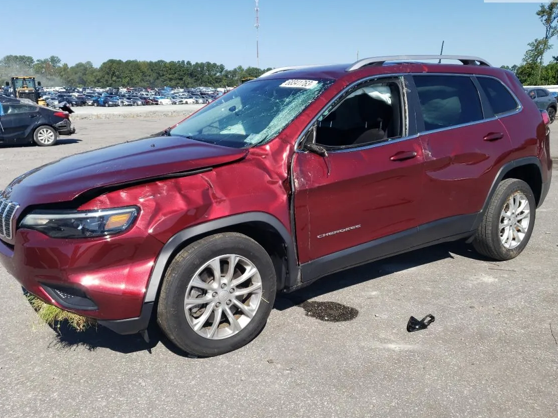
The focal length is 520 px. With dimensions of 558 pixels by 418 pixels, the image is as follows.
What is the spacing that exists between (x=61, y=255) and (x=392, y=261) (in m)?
3.21

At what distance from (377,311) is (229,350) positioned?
123 cm

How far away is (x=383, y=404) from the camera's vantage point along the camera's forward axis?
2.75 meters

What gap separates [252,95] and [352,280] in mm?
1807

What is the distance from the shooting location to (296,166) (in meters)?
3.38

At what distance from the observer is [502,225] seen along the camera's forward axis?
4.82 metres

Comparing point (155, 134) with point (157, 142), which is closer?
point (157, 142)

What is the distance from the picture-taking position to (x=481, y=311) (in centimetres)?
389

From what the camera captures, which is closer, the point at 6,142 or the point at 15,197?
the point at 15,197

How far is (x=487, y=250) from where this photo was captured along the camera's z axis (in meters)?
4.82

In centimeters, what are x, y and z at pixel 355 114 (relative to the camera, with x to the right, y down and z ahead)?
(61, -76, 417)

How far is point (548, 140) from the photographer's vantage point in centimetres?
516

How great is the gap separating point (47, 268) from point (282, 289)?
149cm

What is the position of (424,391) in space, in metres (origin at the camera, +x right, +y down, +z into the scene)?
(0.81, 1.02, 2.87)

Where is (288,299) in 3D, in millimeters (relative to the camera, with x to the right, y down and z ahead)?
(73, 728, 4169)

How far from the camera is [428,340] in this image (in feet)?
11.3

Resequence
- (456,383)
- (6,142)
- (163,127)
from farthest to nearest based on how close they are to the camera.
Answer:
(163,127)
(6,142)
(456,383)

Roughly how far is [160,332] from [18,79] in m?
46.2

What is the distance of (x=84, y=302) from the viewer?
289 cm

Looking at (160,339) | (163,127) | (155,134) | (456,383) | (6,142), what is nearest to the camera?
(456,383)

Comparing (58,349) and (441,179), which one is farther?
(441,179)

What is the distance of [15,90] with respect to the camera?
39055 mm

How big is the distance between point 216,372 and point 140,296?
2.19ft
